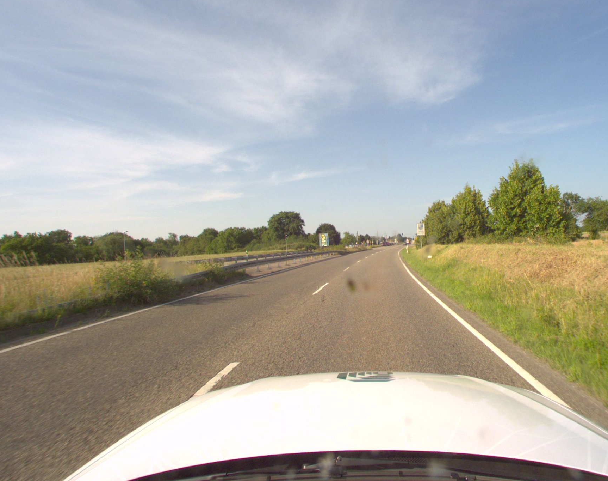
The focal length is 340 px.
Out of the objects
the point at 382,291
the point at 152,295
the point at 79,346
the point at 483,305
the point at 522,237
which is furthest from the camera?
the point at 522,237

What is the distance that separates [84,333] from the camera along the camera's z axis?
674 centimetres

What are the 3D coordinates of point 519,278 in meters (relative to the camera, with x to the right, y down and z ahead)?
(5.43, 0.95, 7.79)

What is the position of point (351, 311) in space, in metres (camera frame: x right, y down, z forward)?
(1.11, 1.58, 7.61)

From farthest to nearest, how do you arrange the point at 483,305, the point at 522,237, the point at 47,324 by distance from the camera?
the point at 522,237 → the point at 47,324 → the point at 483,305

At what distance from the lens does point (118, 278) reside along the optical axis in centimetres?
929

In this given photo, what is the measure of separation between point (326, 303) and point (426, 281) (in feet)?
19.3

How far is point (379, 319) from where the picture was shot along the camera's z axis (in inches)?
263

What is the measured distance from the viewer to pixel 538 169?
16764 mm

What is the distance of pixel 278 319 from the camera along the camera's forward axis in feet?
23.4

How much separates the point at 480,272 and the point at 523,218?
889 centimetres

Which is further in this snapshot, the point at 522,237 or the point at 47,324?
the point at 522,237

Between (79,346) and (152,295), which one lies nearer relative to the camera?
(79,346)

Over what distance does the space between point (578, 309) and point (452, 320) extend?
7.01ft

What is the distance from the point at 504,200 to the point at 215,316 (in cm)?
1609

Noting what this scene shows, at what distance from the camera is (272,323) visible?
678cm

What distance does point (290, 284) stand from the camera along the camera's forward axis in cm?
1330

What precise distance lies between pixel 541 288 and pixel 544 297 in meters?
0.39

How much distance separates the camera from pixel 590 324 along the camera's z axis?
440cm

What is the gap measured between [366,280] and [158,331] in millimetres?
8936

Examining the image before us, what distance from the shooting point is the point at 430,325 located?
19.9 ft

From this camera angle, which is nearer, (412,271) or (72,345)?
(72,345)

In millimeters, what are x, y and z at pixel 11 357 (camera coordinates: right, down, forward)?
(-3978, 1607, 5526)
